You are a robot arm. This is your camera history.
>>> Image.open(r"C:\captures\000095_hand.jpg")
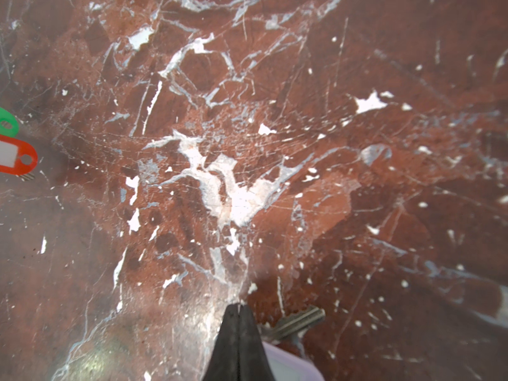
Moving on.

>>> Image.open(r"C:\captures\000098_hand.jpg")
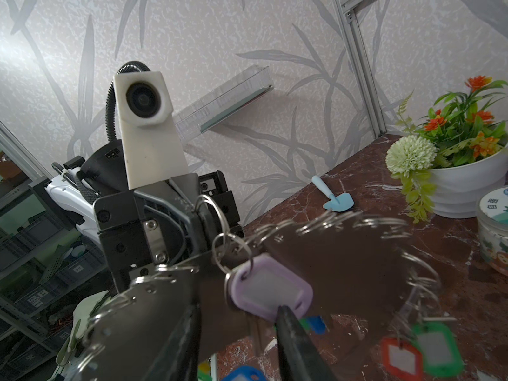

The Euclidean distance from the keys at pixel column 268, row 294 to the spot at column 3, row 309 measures 308.1 centimetres.
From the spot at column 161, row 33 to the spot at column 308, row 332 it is 76.9 centimetres.
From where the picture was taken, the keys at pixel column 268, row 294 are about 8.5 centimetres away.
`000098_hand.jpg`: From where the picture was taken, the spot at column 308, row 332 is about 39.0 centimetres away.
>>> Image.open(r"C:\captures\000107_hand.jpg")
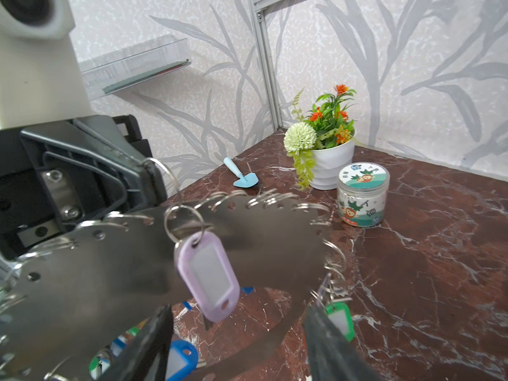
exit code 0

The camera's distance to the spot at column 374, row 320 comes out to 31.3 centimetres.
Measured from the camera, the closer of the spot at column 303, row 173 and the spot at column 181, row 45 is the spot at column 303, row 173.
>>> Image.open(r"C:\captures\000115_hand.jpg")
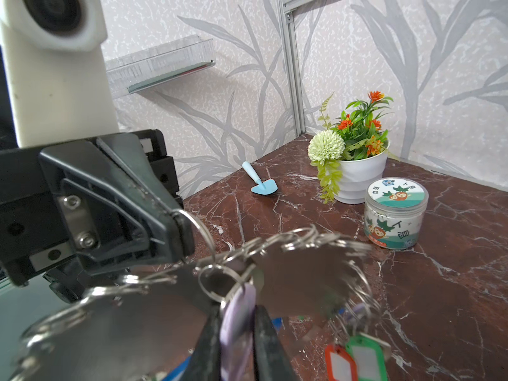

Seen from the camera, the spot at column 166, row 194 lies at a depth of 8.5 centimetres.
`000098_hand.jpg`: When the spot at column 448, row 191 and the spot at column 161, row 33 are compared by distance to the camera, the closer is the spot at column 448, row 191.
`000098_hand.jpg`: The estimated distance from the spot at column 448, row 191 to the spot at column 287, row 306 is 41.6 centimetres.
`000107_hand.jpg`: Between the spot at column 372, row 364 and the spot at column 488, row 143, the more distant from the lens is the spot at column 488, row 143.
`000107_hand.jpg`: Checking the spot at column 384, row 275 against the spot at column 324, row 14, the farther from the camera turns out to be the spot at column 324, row 14.
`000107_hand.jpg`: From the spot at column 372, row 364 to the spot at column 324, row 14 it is 70.5 centimetres.
